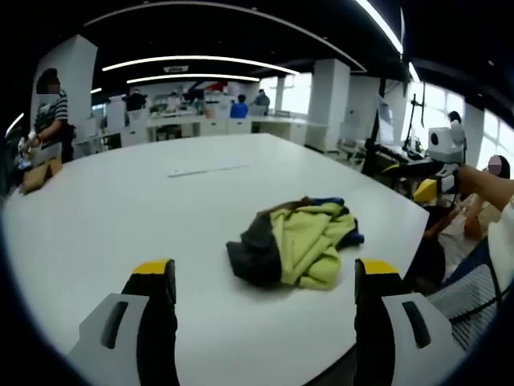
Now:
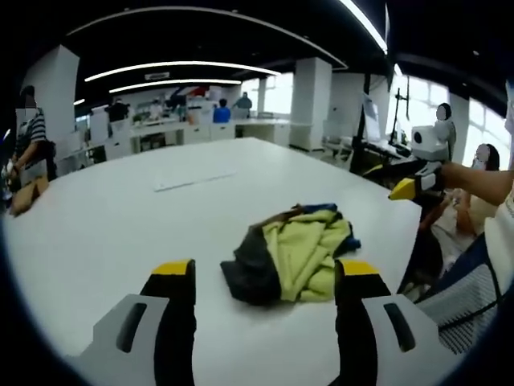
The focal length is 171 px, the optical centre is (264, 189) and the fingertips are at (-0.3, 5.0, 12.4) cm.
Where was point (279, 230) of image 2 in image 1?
[286, 217]
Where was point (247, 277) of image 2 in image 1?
[252, 256]
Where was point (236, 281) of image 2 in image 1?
[240, 260]
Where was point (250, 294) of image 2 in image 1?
[253, 273]
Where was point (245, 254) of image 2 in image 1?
[251, 237]
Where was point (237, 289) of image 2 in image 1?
[240, 267]
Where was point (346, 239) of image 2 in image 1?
[350, 232]
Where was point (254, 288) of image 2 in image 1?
[257, 266]
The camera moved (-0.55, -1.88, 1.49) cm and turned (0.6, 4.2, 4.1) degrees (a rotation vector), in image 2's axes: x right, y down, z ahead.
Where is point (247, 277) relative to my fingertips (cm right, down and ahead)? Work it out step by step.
In image 1: (252, 256)
Lens distortion: too large to triangulate
Depth ≈ 19.7 cm
Right of the camera ≈ -2.1 cm
Down from the camera ≈ 11.2 cm
From the fingertips = (right, down, depth) − fingertips = (-2.1, 11.2, 19.7) − (-0.3, 5.0, 12.4) = (-1.8, 6.2, 7.3) cm
If I closed now, would that point be between the fingertips? no
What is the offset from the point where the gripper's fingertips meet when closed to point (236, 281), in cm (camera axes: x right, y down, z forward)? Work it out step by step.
In image 1: (240, 260)
Lens distortion: too large to triangulate
Depth ≈ 19.2 cm
Right of the camera ≈ -3.5 cm
Down from the camera ≈ 11.7 cm
From the fingertips = (right, down, depth) − fingertips = (-3.5, 11.7, 19.2) − (-0.3, 5.0, 12.4) = (-3.2, 6.7, 6.8) cm
If I closed now, would that point be between the fingertips? no
